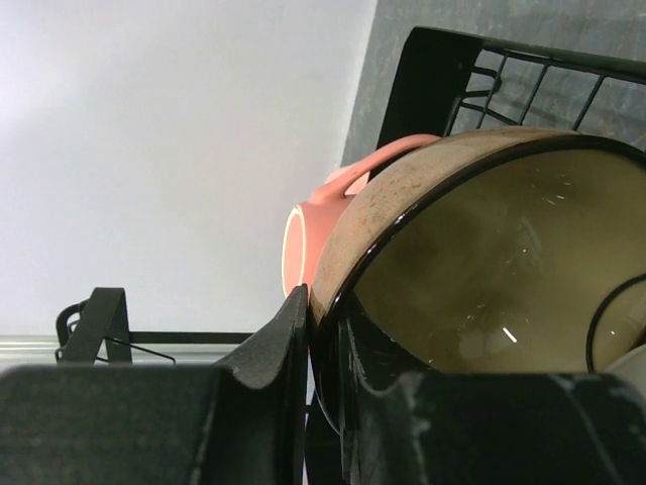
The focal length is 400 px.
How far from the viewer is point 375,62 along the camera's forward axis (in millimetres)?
475

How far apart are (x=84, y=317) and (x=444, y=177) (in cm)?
24.2

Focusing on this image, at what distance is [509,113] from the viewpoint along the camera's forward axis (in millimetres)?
246

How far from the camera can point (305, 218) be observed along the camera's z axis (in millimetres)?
208

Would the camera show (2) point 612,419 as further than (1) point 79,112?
No

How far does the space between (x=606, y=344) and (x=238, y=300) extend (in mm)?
617

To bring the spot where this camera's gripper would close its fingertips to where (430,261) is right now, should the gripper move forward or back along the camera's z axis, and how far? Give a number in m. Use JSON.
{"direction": "forward", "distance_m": 0.031}

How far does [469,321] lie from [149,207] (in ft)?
1.74

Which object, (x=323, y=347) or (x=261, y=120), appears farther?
(x=261, y=120)

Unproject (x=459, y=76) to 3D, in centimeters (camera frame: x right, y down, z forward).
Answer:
(8.5, -10.8, 25.4)

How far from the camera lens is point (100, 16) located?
46.1cm

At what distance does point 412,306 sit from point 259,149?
451 mm

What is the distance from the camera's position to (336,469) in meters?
0.41

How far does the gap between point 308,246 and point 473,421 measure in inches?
6.76

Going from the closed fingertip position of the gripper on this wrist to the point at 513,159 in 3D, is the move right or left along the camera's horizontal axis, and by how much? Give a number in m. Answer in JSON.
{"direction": "right", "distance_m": 0.050}

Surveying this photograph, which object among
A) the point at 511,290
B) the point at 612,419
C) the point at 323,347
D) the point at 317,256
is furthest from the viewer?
the point at 317,256

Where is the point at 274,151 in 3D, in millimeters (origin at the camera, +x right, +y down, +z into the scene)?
(-80, -137, 584)

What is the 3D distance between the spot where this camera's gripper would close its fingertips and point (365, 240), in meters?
0.05

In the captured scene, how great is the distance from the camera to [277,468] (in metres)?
0.07

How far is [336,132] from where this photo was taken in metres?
0.59

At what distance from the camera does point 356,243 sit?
0.366ft

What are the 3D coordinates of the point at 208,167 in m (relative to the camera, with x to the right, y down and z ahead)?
(-0.176, -0.112, 0.577)

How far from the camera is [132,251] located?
2.026 feet

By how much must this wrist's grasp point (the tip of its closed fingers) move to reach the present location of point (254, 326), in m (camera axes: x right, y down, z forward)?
(-0.137, 0.137, 0.596)

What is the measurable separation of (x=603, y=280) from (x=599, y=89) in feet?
0.32

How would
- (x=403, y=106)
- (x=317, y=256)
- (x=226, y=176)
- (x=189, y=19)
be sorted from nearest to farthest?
(x=317, y=256) → (x=403, y=106) → (x=189, y=19) → (x=226, y=176)

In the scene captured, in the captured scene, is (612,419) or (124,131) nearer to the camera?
(612,419)
